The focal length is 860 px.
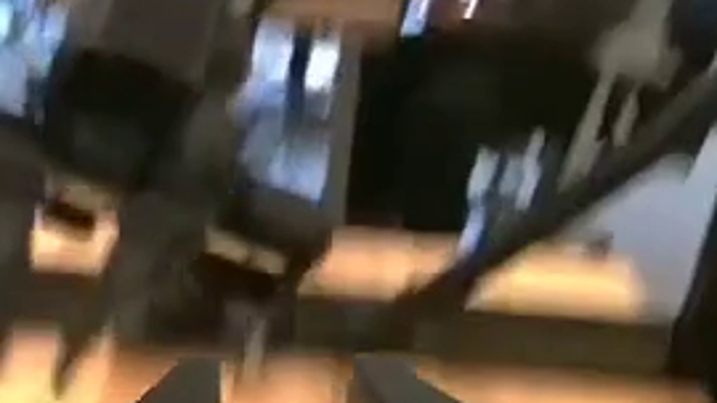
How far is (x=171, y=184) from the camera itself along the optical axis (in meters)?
0.33

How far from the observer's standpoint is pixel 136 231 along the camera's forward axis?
0.34 m

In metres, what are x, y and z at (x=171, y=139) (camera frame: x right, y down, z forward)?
(-0.069, -0.023, 0.312)

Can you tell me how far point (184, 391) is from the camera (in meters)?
0.09

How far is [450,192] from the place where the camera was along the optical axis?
5.869 feet

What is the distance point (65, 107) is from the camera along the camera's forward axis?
0.31m

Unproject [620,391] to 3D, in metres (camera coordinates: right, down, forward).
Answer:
(0.180, 0.134, 0.637)

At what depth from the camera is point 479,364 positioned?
0.64m

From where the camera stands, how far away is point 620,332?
2.230 feet

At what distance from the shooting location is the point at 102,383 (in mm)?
570

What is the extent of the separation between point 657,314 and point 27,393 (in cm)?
47.6

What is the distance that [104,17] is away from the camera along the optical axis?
29.8 cm

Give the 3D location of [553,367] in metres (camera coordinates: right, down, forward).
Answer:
(0.137, 0.120, 0.647)

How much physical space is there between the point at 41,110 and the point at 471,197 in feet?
4.94

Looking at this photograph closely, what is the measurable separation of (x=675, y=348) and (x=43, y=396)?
0.44 m
